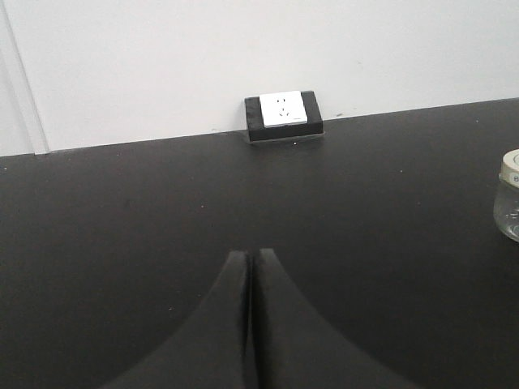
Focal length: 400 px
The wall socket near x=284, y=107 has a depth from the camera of 0.80 m.
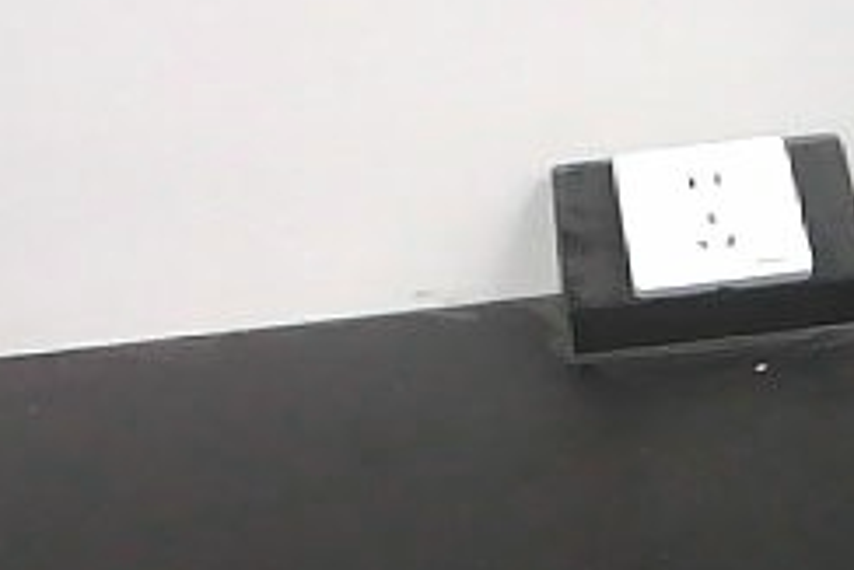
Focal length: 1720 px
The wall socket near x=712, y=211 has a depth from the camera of 0.83 m.
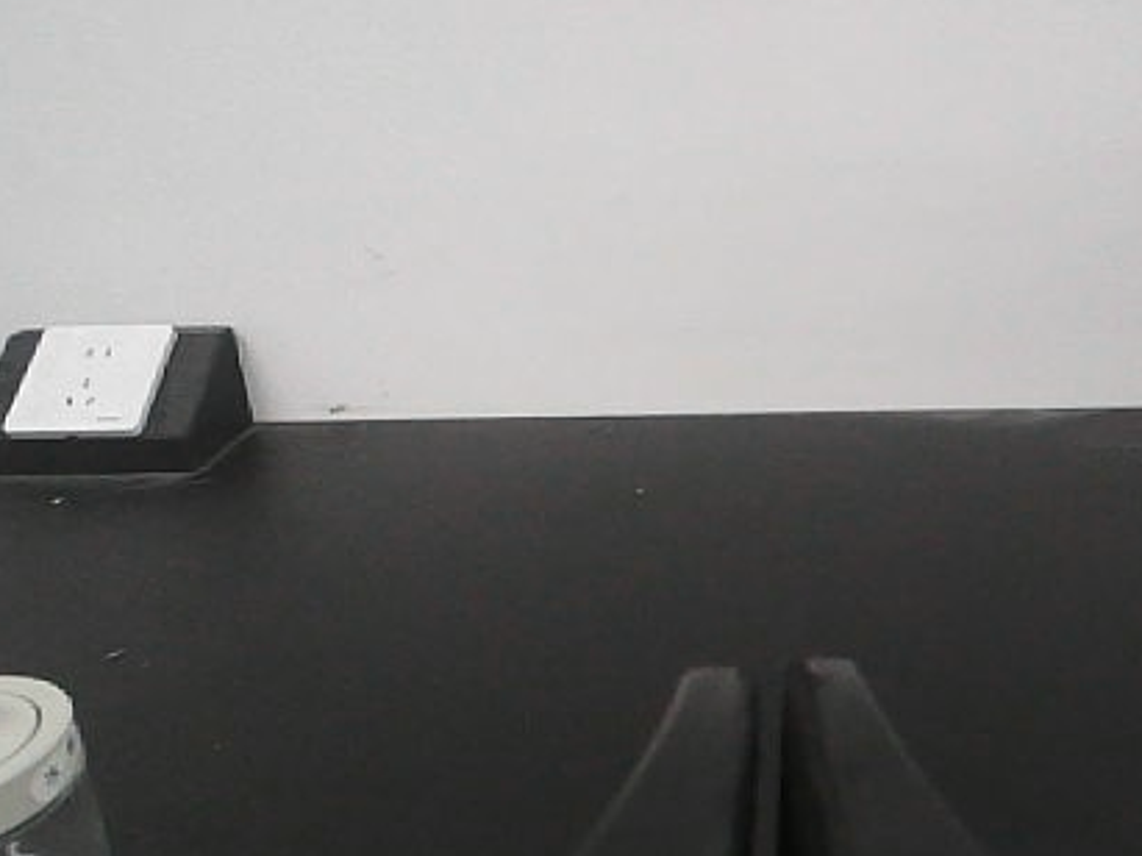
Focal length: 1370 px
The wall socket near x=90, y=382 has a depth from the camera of 0.87 m.
